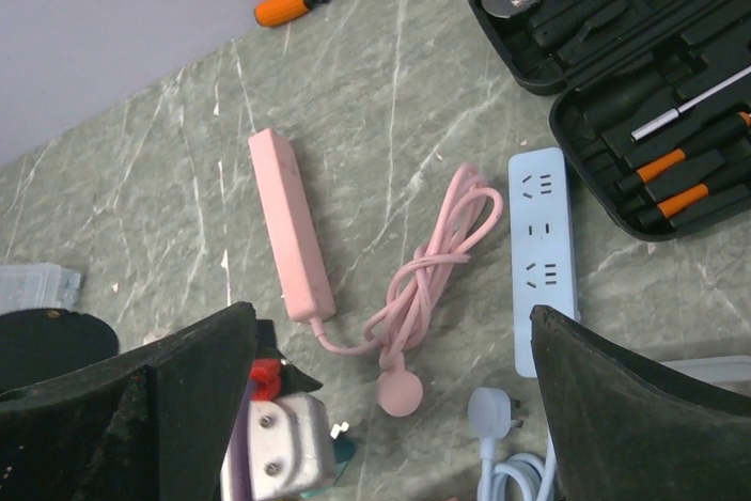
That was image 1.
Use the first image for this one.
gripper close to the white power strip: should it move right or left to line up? right
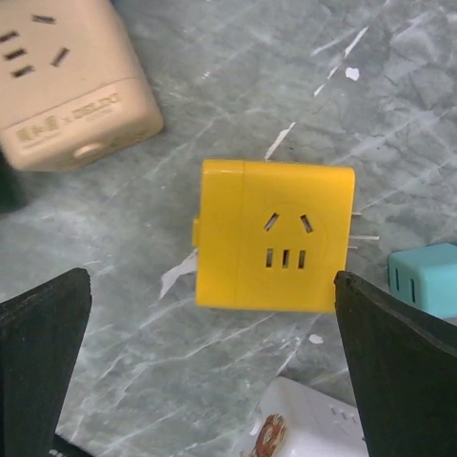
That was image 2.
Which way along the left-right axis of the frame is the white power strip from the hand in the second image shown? right
